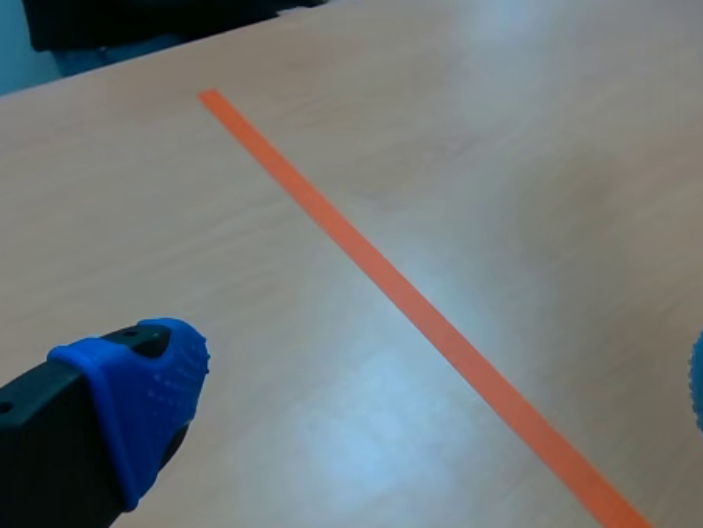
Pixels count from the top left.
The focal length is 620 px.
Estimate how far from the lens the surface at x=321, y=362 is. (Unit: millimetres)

About 361 mm.

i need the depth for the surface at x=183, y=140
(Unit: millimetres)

About 504 mm.

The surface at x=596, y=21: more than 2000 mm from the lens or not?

No.

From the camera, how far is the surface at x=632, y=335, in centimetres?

About 36.5 cm.

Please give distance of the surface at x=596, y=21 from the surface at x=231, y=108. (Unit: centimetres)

About 36.7 cm.

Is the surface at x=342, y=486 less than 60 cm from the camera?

Yes.

